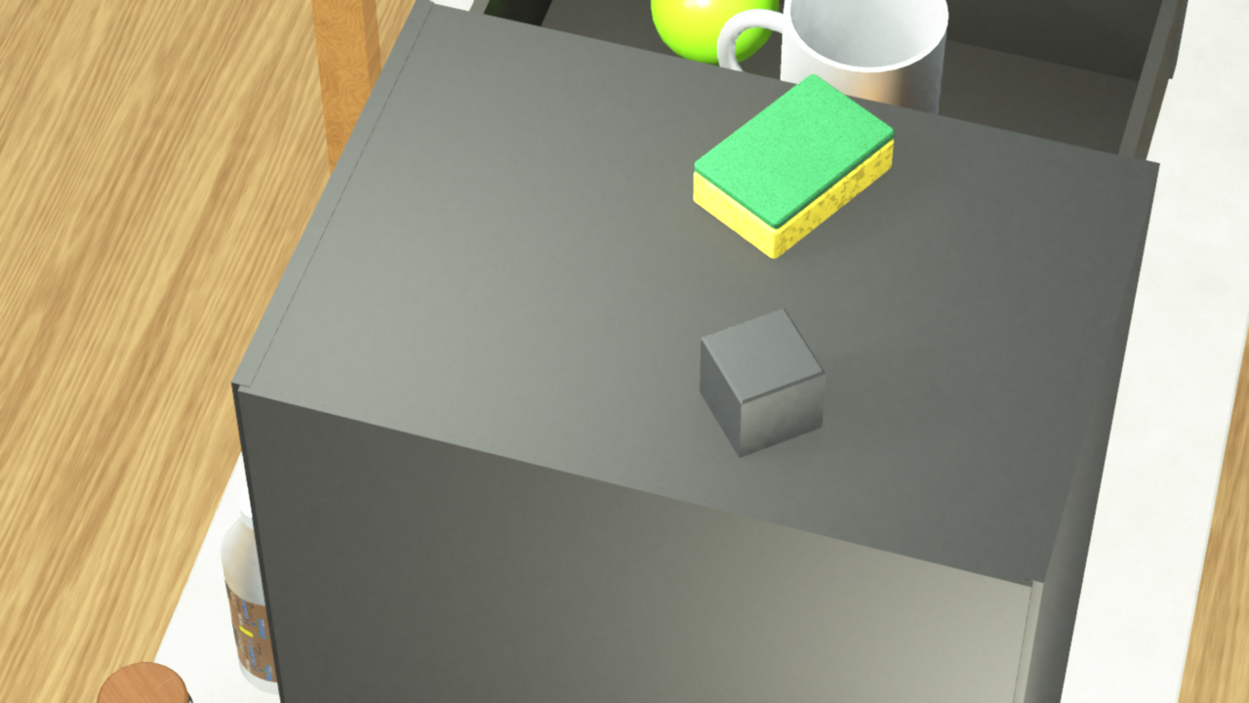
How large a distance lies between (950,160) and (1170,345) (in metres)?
0.70

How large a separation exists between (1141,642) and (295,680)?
64.9 centimetres

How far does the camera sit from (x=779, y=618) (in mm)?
1594

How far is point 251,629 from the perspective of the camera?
2.10 m

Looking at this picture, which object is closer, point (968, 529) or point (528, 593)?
point (968, 529)

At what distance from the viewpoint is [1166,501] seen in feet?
7.37

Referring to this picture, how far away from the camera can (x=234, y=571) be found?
2.06 m

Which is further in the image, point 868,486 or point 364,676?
point 364,676

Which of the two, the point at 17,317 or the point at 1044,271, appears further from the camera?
the point at 17,317

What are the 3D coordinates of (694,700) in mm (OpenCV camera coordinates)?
(35, 175, 1673)

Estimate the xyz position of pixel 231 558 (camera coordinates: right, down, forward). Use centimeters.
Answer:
(-24.3, 12.8, 206.1)

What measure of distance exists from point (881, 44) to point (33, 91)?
6.782ft

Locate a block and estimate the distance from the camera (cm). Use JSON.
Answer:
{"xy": [762, 382], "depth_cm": 153.2}

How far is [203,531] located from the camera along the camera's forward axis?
3.38m

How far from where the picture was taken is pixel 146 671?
2039 mm

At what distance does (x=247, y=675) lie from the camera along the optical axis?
2151mm

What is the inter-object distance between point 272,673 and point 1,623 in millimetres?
1251

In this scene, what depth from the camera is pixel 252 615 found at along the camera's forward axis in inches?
82.05
